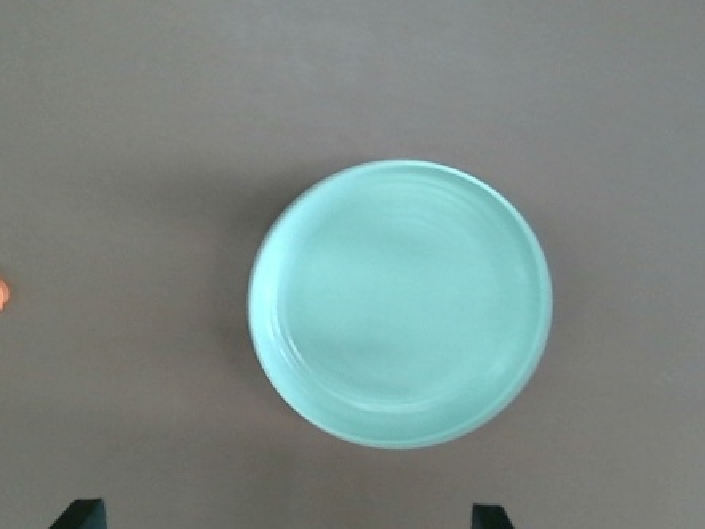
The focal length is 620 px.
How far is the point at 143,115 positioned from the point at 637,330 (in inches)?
14.56

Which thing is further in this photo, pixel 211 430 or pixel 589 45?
pixel 211 430

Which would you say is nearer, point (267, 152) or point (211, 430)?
point (267, 152)

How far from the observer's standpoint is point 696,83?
0.404m

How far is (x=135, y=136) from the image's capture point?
0.406 m

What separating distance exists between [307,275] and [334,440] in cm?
12.9

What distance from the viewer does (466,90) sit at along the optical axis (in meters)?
0.403

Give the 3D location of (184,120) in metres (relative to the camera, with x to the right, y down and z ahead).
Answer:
(-0.110, -0.094, 0.404)

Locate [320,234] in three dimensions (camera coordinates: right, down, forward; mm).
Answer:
(-22, -20, 417)

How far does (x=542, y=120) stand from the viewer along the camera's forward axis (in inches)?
16.07

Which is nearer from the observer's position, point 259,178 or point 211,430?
point 259,178

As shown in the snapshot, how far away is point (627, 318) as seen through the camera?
1.443 ft

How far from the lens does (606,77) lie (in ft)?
1.320

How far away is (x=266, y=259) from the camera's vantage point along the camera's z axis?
40.1cm

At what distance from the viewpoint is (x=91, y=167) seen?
41.0 cm

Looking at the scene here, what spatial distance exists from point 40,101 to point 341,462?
32.8 centimetres

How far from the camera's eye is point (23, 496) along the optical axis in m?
0.467

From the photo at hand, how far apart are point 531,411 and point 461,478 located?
7.4 centimetres

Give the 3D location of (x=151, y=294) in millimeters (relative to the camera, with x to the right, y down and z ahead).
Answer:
(-142, 22, 431)

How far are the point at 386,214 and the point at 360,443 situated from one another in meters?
0.160

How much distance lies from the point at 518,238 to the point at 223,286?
0.202m
